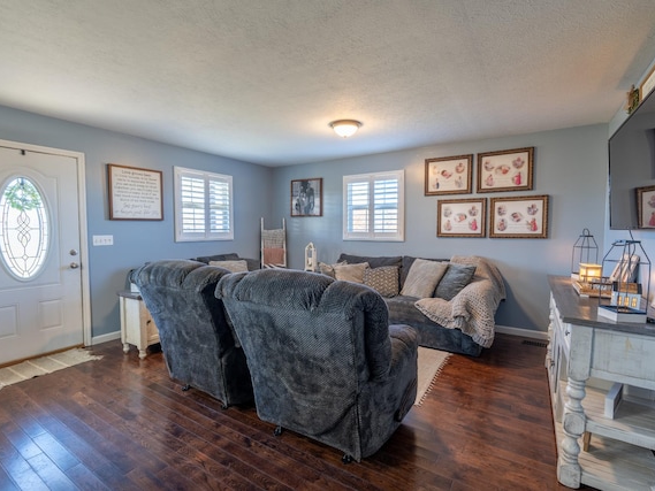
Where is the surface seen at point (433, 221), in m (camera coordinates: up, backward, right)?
(0.34, -4.64, 1.47)

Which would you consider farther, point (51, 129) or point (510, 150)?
point (510, 150)

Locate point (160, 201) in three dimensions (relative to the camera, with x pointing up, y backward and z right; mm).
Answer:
(580, -4379, -2210)

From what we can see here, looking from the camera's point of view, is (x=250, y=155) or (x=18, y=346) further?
(x=250, y=155)

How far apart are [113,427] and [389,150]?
4.35 m

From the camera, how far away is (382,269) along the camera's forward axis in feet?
15.0

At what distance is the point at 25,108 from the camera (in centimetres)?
316

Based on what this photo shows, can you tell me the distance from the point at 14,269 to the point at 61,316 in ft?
2.15

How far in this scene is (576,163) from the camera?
12.3 ft

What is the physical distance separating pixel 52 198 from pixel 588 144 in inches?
228

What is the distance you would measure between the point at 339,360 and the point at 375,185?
12.4 feet

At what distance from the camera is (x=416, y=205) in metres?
4.76

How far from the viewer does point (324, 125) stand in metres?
3.64

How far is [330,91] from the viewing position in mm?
2742

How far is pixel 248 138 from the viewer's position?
416 centimetres

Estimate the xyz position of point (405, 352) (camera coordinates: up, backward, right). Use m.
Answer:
(-0.65, -2.02, 0.47)

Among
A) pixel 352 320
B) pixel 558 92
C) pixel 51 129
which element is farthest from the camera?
pixel 51 129

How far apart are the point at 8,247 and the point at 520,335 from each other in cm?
563

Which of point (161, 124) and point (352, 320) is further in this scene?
point (161, 124)

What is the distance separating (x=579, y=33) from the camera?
1.94 m

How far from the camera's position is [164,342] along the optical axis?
272 cm

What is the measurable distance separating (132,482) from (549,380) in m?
3.15

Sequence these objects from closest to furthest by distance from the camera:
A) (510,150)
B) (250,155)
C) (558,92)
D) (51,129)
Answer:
(558,92) → (51,129) → (510,150) → (250,155)
